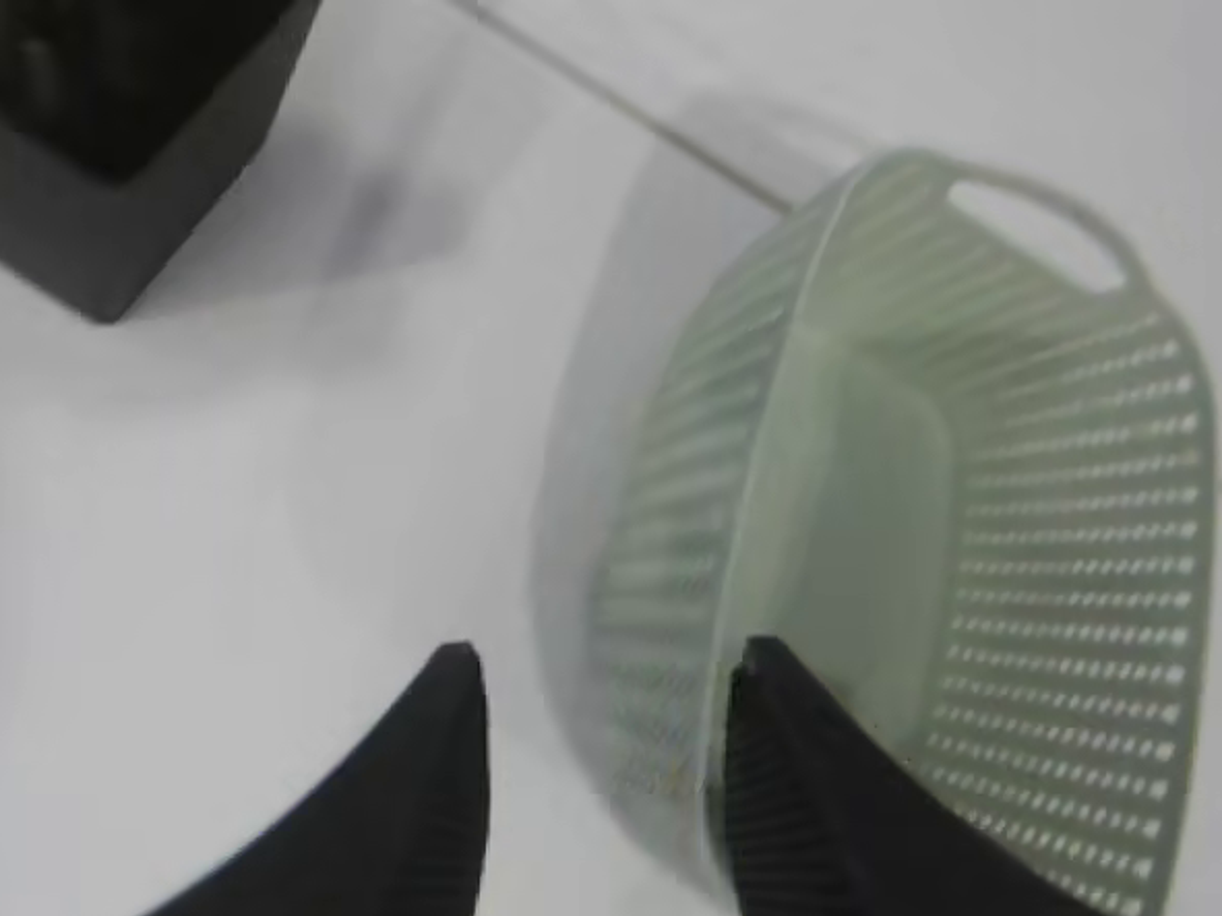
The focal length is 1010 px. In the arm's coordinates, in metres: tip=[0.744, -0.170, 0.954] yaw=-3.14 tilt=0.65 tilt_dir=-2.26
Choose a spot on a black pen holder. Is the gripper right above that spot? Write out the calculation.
Black pen holder: at (87, 232)
Going straight down, the gripper lands at: (320, 586)
Error right in the picture ~ -0.056 m
Error up in the picture ~ 0.071 m
Picture right, in the arm's axes = (cos(yaw), sin(yaw)) = (cos(-3.14), sin(-3.14)) = (-1.000, -0.002)
Picture up, in the arm's axes = (-sin(yaw), cos(yaw)) = (0.002, -1.000)
Move = error right * picture right + error up * picture up = -0.056 * (-1.000, -0.002) + 0.071 * (0.002, -1.000) = (0.056, -0.071) m
Target = tip + move = (0.744, -0.170) + (0.056, -0.071) = (0.800, -0.241) m
Distance to move = sqrt(0.056**2 + (-0.071)**2) = 0.090 m
Lined up (within 0.02 m)? 0.090 >= 0.02, so no
